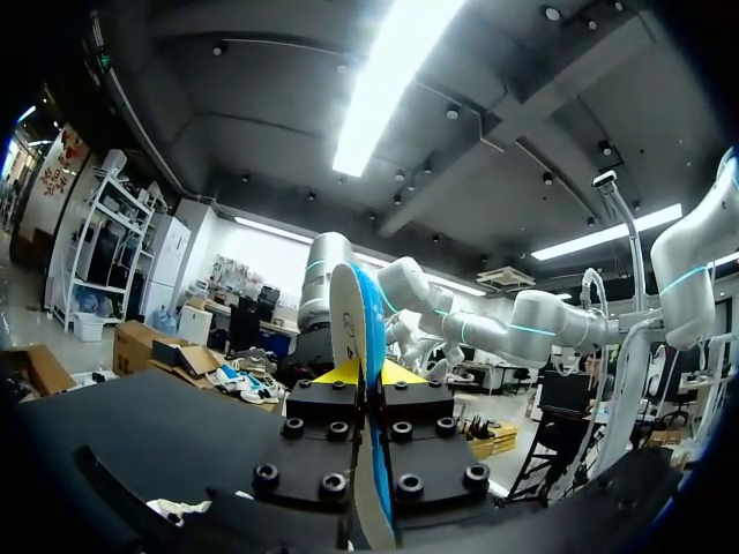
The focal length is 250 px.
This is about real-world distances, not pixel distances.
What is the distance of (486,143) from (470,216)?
2193 mm

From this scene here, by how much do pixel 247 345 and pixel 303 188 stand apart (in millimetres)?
3019

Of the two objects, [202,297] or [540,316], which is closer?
[540,316]

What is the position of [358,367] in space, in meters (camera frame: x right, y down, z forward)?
(-0.006, 0.047, 0.112)

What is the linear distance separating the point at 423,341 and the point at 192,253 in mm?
4433

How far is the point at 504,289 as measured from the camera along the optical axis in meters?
5.36

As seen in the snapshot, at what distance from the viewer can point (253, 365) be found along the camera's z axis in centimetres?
134.4

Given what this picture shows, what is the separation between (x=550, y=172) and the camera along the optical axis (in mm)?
2473

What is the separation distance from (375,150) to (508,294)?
487.8 cm

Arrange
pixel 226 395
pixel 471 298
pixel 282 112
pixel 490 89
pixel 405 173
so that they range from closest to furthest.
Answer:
pixel 226 395, pixel 490 89, pixel 282 112, pixel 405 173, pixel 471 298

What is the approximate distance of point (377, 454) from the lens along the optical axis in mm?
97

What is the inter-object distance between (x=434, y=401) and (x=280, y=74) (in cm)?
316.0

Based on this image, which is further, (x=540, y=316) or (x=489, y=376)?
(x=489, y=376)

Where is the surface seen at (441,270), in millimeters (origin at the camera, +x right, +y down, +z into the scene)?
(1543, 0, 5257)

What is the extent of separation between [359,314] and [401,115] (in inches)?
116.12

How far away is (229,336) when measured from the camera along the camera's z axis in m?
3.17

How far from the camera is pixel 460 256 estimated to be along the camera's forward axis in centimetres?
543.6

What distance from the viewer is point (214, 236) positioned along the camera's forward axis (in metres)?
4.46

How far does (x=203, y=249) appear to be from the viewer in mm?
4175

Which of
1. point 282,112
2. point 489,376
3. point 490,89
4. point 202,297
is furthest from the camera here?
point 489,376

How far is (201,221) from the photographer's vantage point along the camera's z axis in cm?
388.2

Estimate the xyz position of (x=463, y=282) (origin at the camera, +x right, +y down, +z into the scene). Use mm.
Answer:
(2149, 272, 5447)

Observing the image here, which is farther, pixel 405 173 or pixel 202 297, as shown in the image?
pixel 202 297
